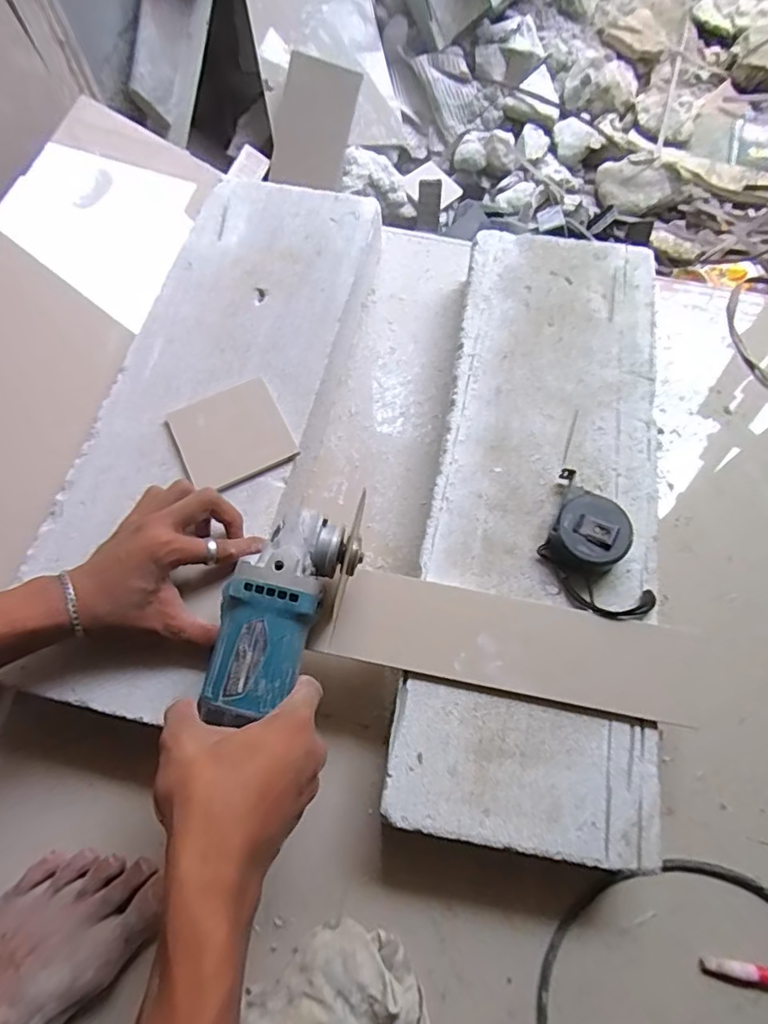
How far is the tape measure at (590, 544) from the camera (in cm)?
46.4
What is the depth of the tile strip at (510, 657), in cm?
44.4
